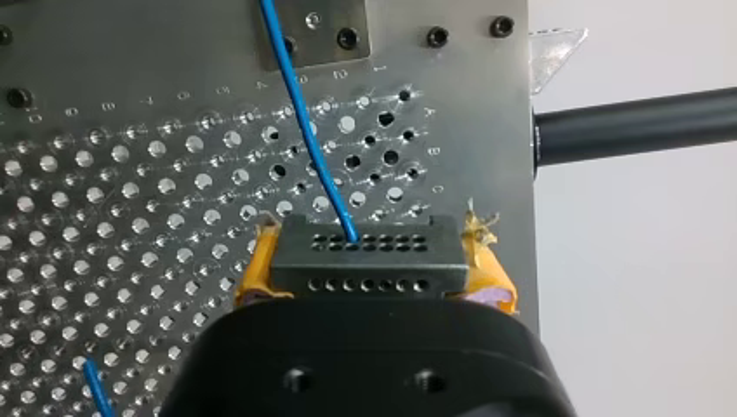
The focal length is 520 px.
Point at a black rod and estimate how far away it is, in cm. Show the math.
Pixel: (683, 120)
Endpoints: (633, 101), (640, 151)
Size in the image = sqrt((640 - 633)**2 + (151 - 101)**2) = 50 px
Actual size ~ 3.0 cm
Depth = focal length * actual size / size in the image = 520 * 3.0 / 50 = 31.2 cm
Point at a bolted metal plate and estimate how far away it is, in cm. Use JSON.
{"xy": [152, 150], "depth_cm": 27.4}
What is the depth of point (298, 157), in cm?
27.3
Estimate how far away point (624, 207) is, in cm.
30.7
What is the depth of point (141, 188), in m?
0.28
